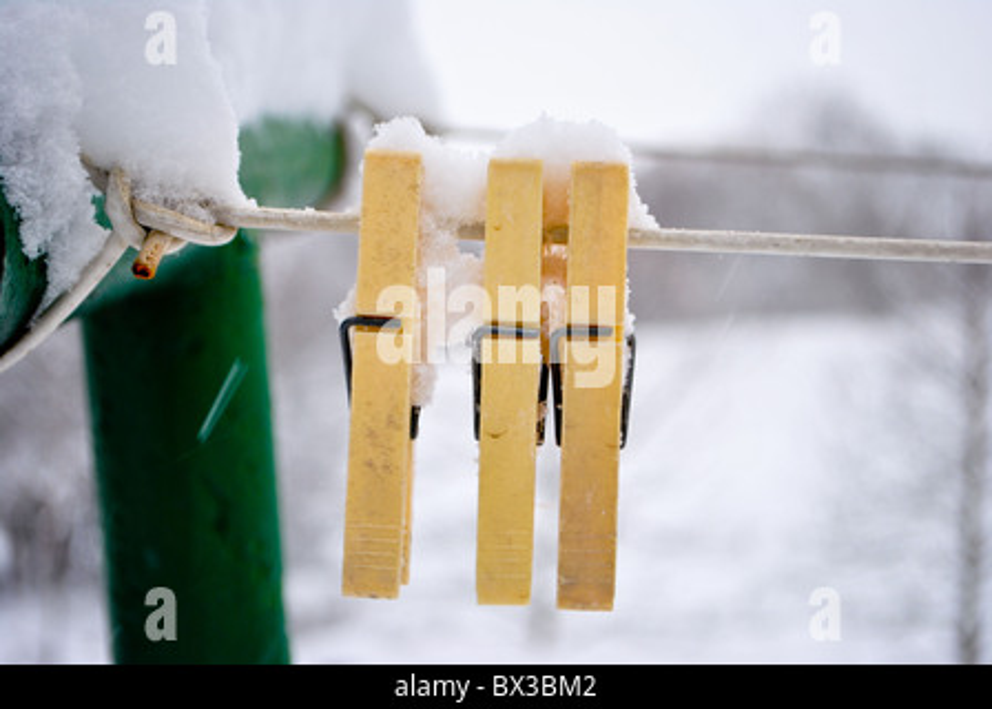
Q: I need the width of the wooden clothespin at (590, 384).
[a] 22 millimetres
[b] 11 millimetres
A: [b] 11 millimetres
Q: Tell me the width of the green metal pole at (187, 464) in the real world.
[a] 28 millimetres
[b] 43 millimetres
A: [b] 43 millimetres
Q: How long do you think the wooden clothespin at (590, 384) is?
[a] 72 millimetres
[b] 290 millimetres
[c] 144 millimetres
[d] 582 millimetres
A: [a] 72 millimetres
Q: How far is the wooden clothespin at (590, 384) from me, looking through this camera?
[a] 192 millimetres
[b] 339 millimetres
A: [a] 192 millimetres
